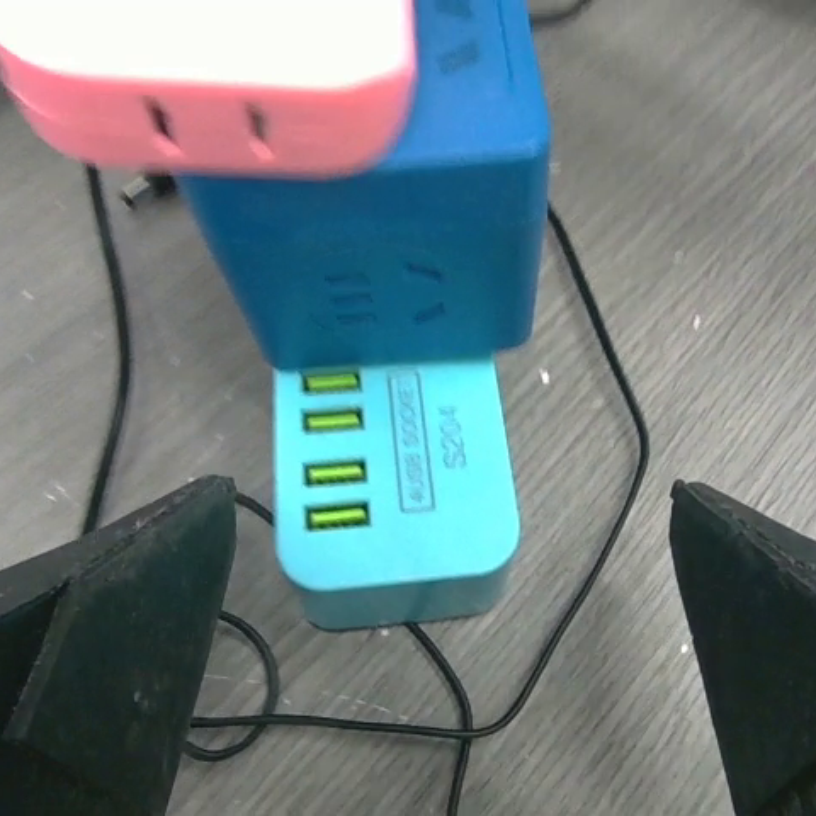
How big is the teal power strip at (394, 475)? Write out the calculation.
True size ~ 5.5 cm
Edge pixels: (388, 366), (403, 621)
Apparent size = sqrt((403 - 388)**2 + (621 - 366)**2) = 255 px
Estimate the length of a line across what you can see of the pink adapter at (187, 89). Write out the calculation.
True size ~ 5.2 cm
Edge pixels: (7, 89), (412, 89)
Apparent size = 412 - 7 = 405 px
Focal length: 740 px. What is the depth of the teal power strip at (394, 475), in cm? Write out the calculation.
Distance from the camera = focal length * true size / apparent size = 740 * 5.5 / 255 = 16.0 cm
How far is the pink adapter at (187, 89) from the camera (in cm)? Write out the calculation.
Distance from the camera = focal length * true size / apparent size = 740 * 5.2 / 405 = 9.5 cm
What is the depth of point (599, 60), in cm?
26.3
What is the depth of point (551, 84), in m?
0.256
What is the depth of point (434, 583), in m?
0.144
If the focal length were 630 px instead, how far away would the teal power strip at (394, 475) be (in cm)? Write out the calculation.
Distance from the camera = focal length * true size / apparent size = 630 * 5.5 / 255 = 13.6 cm
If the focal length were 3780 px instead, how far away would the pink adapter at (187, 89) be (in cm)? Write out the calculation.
Distance from the camera = focal length * true size / apparent size = 3780 * 5.2 / 405 = 48.5 cm
